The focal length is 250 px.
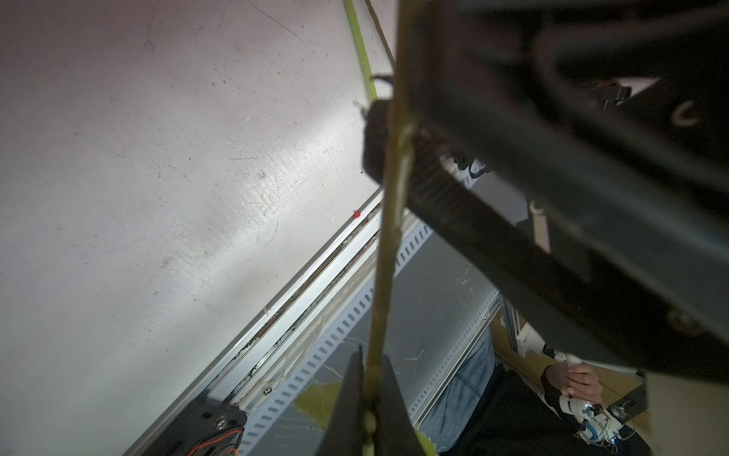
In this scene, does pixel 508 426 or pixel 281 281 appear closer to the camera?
pixel 281 281

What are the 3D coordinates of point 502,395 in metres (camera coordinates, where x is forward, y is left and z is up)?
(0.881, -0.474, -0.555)

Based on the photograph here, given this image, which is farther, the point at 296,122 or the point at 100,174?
the point at 296,122

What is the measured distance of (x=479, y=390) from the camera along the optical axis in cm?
85.4

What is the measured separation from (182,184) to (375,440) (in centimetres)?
20.4

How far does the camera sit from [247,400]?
0.29 meters

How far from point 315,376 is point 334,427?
325 mm

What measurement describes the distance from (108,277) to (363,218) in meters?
0.22

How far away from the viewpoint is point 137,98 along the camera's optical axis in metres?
0.16

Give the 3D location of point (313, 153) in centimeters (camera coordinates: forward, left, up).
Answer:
(24.4, 5.0, 6.3)

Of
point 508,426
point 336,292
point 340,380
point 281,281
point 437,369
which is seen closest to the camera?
point 281,281

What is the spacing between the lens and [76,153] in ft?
0.51

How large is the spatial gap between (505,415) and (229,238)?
3.360 feet

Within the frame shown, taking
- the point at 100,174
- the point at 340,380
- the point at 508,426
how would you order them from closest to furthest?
the point at 100,174, the point at 340,380, the point at 508,426

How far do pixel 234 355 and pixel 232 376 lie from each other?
0.03m

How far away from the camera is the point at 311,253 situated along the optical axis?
28.0 centimetres

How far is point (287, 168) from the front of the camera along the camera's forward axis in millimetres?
234

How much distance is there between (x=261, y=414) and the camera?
31.0 cm

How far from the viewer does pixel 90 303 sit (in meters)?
0.18

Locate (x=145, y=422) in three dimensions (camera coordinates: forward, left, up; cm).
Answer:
(23.2, 20.1, -17.0)

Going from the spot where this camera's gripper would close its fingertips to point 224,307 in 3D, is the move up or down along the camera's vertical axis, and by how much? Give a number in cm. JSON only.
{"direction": "down", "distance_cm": 2.4}

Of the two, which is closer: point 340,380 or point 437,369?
point 340,380

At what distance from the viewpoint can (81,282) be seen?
0.18m

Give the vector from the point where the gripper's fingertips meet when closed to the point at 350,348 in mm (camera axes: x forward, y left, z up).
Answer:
(276, 23, -119)

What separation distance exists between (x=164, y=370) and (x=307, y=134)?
0.775 feet

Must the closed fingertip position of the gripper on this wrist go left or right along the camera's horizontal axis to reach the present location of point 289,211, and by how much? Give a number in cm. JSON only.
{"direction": "left", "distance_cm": 7.4}

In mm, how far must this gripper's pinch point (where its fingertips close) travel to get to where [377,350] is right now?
19
